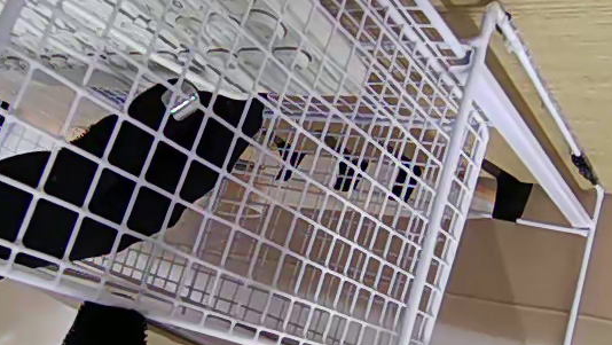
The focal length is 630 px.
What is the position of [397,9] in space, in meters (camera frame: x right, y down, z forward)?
(0.030, -0.057, 0.237)

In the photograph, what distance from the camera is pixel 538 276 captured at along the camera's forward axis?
18.47 inches

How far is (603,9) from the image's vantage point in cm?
25.5

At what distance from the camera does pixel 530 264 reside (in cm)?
47.5

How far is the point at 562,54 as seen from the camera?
0.294m

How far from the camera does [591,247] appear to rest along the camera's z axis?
45.5cm

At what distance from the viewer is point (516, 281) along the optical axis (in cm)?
47.6

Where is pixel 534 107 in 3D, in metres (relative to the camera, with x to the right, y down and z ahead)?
(0.114, -0.032, 0.354)

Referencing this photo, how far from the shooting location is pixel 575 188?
1.520 ft

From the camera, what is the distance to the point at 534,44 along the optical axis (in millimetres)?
290

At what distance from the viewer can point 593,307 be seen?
44.5 cm
